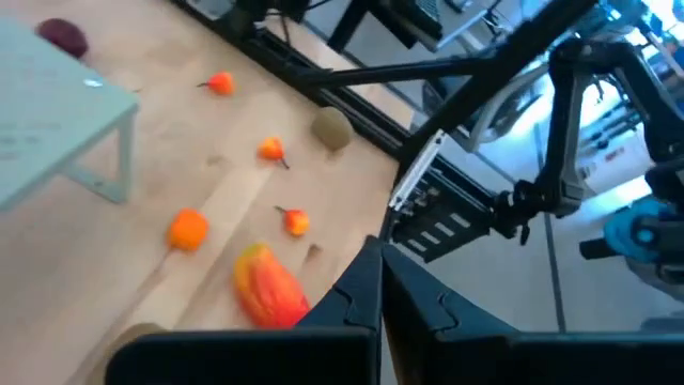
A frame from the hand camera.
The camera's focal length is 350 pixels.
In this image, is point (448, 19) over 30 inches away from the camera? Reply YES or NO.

YES

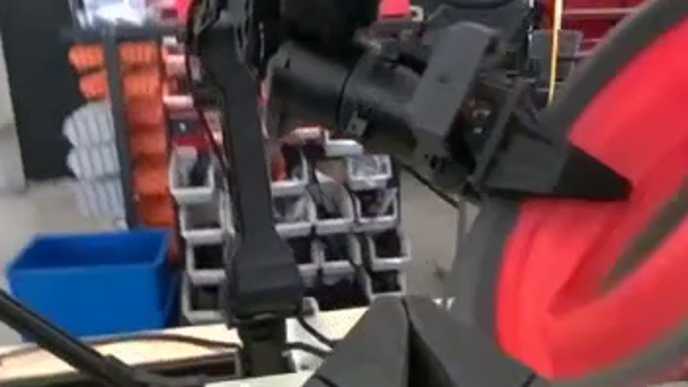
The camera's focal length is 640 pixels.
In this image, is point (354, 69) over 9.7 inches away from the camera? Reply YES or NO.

YES

